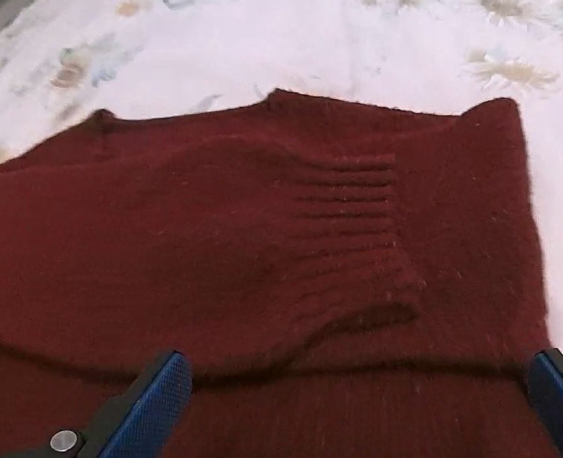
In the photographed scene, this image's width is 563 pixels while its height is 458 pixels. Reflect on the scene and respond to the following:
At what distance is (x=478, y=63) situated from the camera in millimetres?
305

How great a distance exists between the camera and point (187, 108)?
34.4cm

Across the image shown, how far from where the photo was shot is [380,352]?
7.11 inches

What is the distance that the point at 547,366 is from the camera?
8.9 cm

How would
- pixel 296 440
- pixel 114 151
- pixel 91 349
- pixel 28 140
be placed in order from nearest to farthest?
pixel 296 440 → pixel 91 349 → pixel 114 151 → pixel 28 140

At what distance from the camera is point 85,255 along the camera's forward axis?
26.1 cm

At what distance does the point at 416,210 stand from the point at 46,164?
0.326 meters

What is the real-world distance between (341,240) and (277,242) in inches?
1.43

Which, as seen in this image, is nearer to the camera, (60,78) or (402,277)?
(402,277)

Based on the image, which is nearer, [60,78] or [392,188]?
[392,188]

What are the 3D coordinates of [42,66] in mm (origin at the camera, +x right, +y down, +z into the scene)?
(-405, -257, 539)

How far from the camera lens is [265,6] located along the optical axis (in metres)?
0.453

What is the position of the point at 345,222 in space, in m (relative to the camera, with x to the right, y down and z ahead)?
(0.036, -0.004, 0.224)

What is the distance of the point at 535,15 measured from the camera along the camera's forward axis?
348 millimetres

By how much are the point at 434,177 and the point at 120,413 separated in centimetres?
20.2

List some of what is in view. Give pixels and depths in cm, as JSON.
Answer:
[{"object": "sweater", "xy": [214, 245], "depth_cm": 24.0}]

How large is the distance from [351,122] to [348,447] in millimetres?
204

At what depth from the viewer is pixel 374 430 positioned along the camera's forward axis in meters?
0.164
